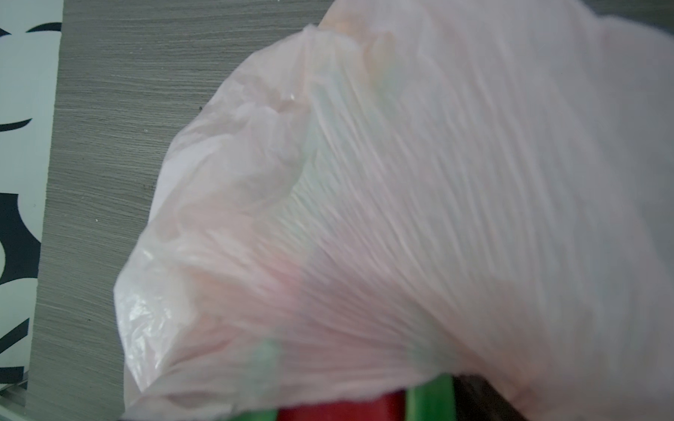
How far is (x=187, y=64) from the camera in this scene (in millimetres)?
256

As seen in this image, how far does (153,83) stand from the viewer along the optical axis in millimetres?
263

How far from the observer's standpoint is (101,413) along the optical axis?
10.65 inches

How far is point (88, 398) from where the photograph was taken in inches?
10.78

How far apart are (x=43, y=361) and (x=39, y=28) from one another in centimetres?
41.0

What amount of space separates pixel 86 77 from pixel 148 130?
0.111m

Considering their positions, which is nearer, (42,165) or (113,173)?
(113,173)

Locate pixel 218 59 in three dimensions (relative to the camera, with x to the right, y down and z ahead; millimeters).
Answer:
(-123, -146, 250)

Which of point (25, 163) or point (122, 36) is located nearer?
point (122, 36)

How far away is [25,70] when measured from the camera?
303mm

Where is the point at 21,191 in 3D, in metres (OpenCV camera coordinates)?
(-0.434, -0.025, 0.314)

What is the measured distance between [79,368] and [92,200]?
0.618 feet

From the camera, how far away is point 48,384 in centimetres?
28.5

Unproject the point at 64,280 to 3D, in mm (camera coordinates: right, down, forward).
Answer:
(-331, 79, 282)

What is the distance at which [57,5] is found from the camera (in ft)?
1.066

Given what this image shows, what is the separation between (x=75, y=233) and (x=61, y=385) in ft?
0.574

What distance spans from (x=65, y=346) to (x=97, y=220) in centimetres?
15.2

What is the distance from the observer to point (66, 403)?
279 mm

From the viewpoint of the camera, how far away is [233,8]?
0.248 m

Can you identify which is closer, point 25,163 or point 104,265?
point 104,265

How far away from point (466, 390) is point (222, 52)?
1.007 feet
